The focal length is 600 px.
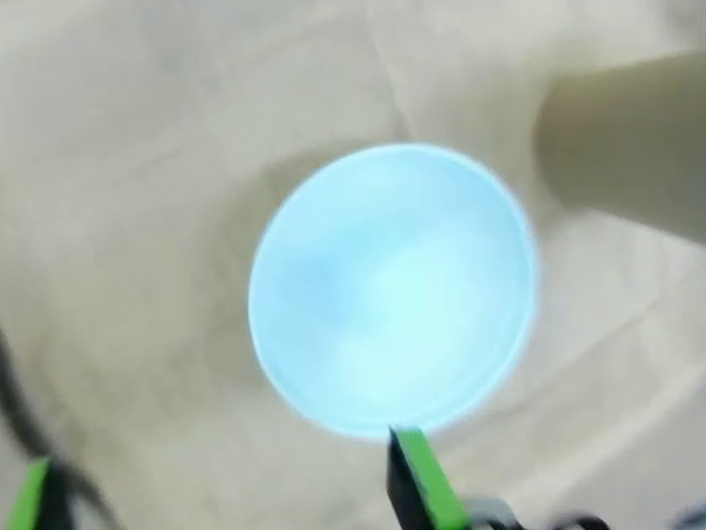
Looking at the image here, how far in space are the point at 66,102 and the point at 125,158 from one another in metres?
0.035

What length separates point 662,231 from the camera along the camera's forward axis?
0.218 metres

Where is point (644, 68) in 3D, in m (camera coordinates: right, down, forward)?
(0.118, -0.076, 0.210)

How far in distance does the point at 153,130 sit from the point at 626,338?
0.894 feet

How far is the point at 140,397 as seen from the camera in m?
0.256

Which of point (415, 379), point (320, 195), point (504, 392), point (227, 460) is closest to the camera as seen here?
point (320, 195)

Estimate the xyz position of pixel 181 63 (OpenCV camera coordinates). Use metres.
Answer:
(-0.069, -0.083, 0.229)

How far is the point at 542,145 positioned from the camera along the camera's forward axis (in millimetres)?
273

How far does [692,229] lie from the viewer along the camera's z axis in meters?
0.189

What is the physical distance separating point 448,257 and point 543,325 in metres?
0.096

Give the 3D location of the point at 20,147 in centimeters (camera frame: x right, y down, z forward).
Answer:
(-13.7, -4.9, 21.8)

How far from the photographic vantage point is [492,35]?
0.262 m

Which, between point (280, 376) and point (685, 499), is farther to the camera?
point (685, 499)

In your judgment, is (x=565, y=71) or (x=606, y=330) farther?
(x=606, y=330)

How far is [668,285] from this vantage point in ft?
1.057

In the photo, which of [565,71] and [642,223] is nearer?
[642,223]

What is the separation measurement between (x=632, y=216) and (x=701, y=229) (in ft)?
0.165

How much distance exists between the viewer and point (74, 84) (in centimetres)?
21.8

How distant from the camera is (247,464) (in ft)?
0.913

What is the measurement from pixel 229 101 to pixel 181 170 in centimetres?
3.5

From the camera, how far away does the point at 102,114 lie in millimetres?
226

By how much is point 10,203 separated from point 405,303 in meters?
0.171

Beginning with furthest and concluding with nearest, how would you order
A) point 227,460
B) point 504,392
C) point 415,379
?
point 504,392
point 227,460
point 415,379
